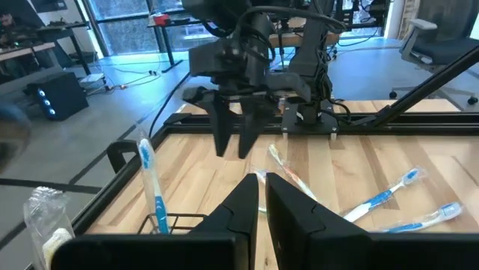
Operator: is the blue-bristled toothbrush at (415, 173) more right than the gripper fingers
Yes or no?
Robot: Yes
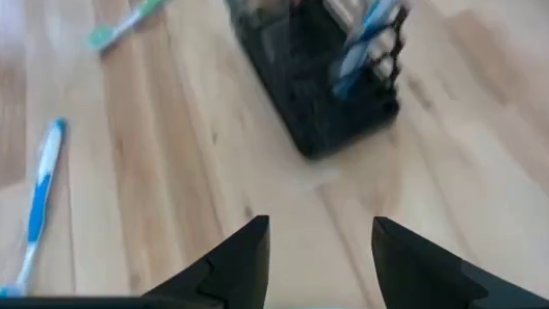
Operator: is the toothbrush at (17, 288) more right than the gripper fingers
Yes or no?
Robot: No
